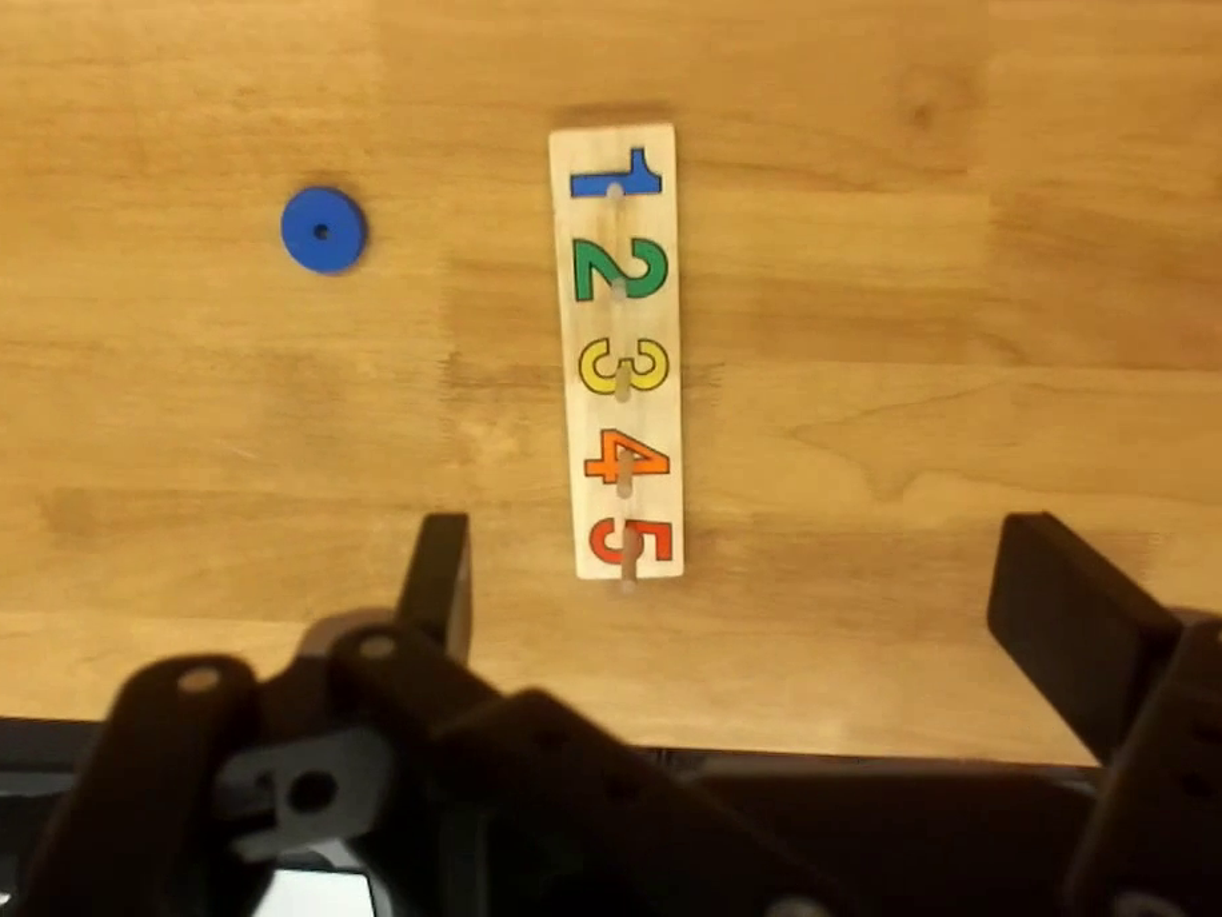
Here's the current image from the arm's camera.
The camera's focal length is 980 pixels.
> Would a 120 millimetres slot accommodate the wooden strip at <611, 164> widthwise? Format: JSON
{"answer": true}
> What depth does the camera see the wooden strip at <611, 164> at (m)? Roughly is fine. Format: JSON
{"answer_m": 0.42}
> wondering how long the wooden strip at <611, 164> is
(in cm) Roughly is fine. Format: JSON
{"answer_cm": 22}
